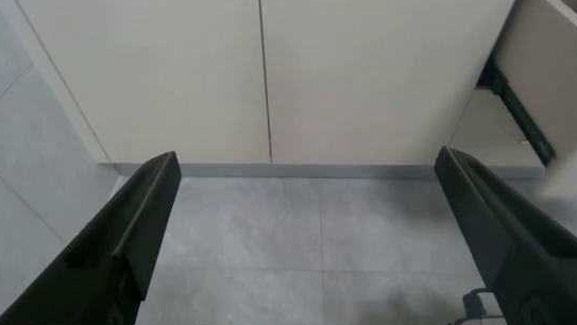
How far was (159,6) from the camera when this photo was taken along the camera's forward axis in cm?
58.8

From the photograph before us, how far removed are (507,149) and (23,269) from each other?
3.533 ft

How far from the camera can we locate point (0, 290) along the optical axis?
573mm

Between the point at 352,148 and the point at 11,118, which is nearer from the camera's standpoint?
the point at 11,118

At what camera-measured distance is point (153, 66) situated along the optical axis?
673 millimetres

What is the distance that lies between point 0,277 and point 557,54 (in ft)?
3.18

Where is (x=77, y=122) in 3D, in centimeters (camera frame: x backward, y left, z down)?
(-77.2, 47.8, -9.0)

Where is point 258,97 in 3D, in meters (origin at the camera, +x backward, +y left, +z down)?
(-0.731, 0.062, -0.137)

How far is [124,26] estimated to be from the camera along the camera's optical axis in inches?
24.03

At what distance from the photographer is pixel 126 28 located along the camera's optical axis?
614mm

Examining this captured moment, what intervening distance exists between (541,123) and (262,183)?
661mm

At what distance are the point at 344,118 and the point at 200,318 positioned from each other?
54.0 centimetres

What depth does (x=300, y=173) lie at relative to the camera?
99.6 centimetres

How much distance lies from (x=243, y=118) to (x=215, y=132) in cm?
8.1

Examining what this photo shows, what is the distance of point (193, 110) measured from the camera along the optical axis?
0.76 meters

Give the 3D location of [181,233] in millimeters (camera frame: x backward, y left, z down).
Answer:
(-878, 276, 183)

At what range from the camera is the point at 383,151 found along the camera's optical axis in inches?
33.55

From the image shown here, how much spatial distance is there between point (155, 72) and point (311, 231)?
1.702 feet

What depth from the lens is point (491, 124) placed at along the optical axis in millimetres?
785

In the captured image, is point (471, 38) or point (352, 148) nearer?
point (471, 38)

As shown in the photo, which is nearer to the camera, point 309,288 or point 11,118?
point 11,118
